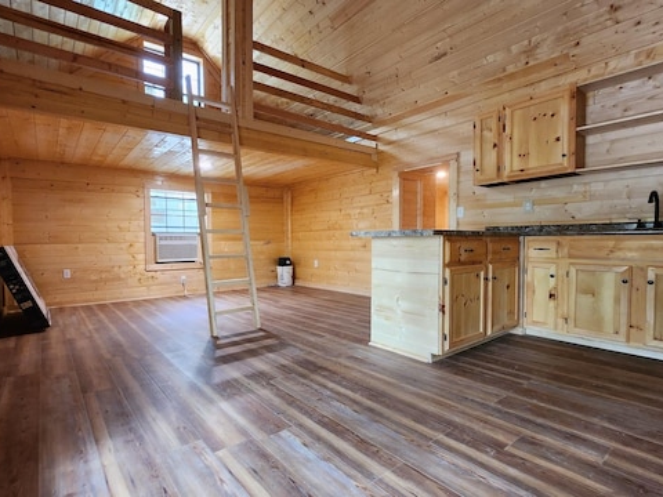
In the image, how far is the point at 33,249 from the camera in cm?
451

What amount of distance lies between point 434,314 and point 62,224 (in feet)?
16.4

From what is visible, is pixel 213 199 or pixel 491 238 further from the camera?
pixel 213 199

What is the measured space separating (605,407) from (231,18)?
443 cm

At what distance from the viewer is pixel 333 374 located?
227 centimetres

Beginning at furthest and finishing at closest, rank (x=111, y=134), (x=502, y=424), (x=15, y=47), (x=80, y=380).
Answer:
(x=111, y=134) → (x=15, y=47) → (x=80, y=380) → (x=502, y=424)

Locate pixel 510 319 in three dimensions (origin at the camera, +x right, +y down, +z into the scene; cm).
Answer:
(156, 62, 320)

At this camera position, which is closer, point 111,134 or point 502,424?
point 502,424

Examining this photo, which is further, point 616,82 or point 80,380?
point 616,82

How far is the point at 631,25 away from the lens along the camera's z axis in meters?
2.92

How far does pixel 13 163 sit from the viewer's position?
436cm

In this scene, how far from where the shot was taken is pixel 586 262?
289 centimetres

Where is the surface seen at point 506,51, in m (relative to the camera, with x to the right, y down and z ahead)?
(1.72, -1.95, 3.59)

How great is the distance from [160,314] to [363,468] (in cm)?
355

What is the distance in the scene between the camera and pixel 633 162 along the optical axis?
2.86m

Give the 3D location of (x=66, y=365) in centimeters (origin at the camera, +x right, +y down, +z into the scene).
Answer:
(-187, 82, 242)

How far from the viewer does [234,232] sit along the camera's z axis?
10.9ft

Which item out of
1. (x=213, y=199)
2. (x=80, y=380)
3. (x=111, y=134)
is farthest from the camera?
(x=213, y=199)

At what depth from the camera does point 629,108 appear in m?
3.01

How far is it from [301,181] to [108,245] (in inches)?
134

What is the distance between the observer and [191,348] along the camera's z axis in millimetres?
2809

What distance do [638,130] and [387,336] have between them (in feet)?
8.58

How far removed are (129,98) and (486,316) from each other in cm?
357
